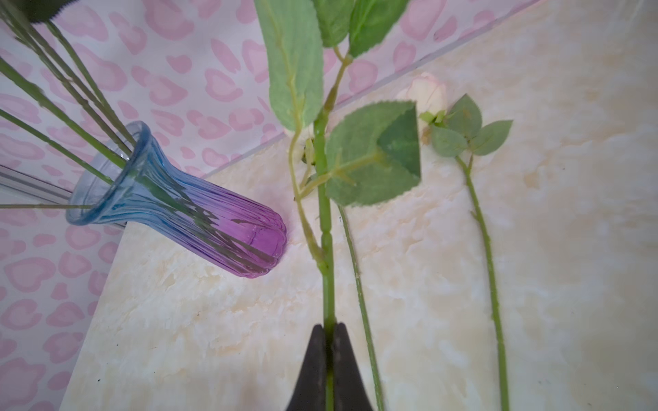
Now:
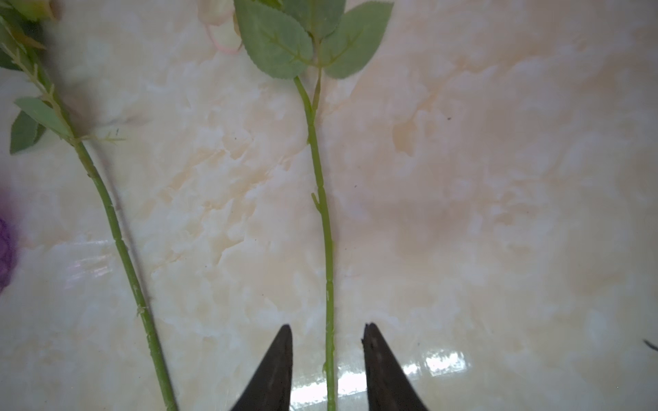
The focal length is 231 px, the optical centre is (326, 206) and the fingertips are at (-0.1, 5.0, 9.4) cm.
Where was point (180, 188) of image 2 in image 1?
[383, 212]
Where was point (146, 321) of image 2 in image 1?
[357, 286]
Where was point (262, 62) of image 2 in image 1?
[438, 150]
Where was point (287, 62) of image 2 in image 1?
[451, 149]
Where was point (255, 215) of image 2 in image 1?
[430, 225]
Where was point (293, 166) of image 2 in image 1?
[455, 199]
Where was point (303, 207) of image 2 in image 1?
[464, 220]
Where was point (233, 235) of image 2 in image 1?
[416, 237]
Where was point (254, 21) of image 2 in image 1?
[436, 134]
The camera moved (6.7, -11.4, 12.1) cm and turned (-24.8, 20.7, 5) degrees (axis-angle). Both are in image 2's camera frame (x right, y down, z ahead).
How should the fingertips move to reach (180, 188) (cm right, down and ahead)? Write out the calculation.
Same point in image 1: (383, 212)
Lens distortion: small
Without the rotation = (383, 212) rotated by (24.8, -20.7, -5) degrees = (294, 105)
Shift in x = 294 - 180 = 114 px
Pixels from centre = 294 - 326 = -32 px
Depth = (focal length × move right - pixels from centre × move ahead) / shift = (231 × 6.7 - (-32) × 12.1) / 114 = (1547.7 - (-387.2)) / 114 = 1934.9 / 114 = 17.0 cm
Right of the camera = (x - centre x) × depth / focal length = (180 - 326) × 17.0 / 231 = -10.7 cm
Down from the camera = (y - centre y) × depth / focal length = (188 - 206) × 17.0 / 231 = -1.3 cm
From the fingertips = (right, down, depth) - fingertips = (-10.7, -1.3, 17.0) - (-0.1, 5.0, 9.4) = (-10.6, -6.3, 7.6) cm
Between the fingers? no
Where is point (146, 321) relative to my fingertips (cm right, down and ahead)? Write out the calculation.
Same point in image 1: (357, 286)
Lens distortion: small
Without the rotation = (357, 286) rotated by (24.8, -20.7, -5) degrees = (274, 183)
Shift in y = 183 - 321 = -138 px
Pixels from centre = 183 - 206 = -23 px
Depth = (focal length × move down - pixels from centre × move ahead) / shift = (231 × (-11.4) - (-23) × 12.1) / (-138) = (-2633.4 - (-278.3)) / (-138) = -2355.1 / (-138) = 17.1 cm
Right of the camera ≈ -13.4 cm
Down from the camera ≈ 8.0 cm
From the fingertips = (right, down, depth) - fingertips = (-13.4, 8.0, 17.1) - (-0.1, 5.0, 9.4) = (-13.3, 3.0, 7.7) cm
Between the fingers? no
